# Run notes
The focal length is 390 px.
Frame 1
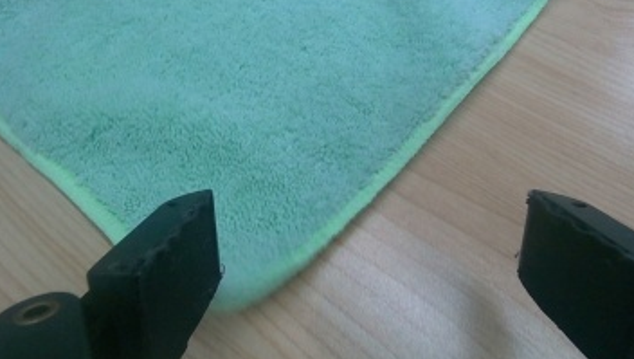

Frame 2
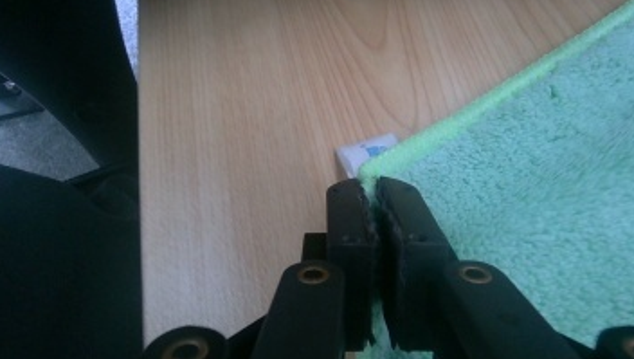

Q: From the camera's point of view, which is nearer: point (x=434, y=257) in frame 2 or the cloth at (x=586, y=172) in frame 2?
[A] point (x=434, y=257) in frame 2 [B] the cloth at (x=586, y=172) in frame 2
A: [A]
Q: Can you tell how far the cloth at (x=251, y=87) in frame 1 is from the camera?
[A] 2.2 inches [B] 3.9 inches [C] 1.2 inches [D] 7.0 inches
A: [D]
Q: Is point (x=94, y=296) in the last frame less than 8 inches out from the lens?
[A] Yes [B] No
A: [A]
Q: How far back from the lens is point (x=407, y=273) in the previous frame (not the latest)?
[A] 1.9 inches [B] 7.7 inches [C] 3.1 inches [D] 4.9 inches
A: [D]
